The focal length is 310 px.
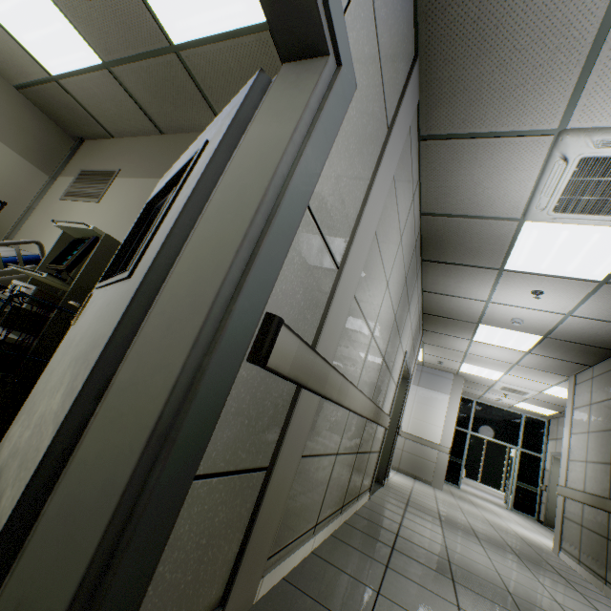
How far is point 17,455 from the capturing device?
1.10 metres

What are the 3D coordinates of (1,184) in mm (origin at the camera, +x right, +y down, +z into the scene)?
(-4012, -1594, 4031)

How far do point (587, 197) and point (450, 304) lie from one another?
9.49 ft

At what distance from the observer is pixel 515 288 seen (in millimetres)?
4199

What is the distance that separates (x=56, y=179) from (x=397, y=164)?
4713mm

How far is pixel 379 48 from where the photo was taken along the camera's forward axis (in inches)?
59.9

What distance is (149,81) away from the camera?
10.1 ft

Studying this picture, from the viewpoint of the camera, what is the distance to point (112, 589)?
2.23 feet

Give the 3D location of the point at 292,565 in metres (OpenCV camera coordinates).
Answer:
(-0.08, 1.55, 1.82)

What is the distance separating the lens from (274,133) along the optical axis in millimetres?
1026

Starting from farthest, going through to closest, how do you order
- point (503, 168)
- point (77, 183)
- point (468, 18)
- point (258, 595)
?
point (77, 183), point (503, 168), point (468, 18), point (258, 595)

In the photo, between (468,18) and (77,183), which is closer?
(468,18)

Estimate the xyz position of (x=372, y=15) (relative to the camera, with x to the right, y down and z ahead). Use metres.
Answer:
(0.30, -1.31, 1.38)

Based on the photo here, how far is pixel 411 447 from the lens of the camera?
9180 millimetres

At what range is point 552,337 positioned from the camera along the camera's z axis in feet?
16.8

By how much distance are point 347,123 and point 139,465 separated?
1463mm

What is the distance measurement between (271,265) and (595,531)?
21.5ft

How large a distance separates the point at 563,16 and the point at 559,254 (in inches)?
92.9

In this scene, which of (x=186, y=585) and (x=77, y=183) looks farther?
(x=77, y=183)

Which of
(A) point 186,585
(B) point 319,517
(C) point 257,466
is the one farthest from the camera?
(B) point 319,517

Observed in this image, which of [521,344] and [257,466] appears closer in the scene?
[257,466]

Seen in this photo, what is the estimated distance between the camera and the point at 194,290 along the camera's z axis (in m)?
0.86

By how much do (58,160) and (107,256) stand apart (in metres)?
3.69
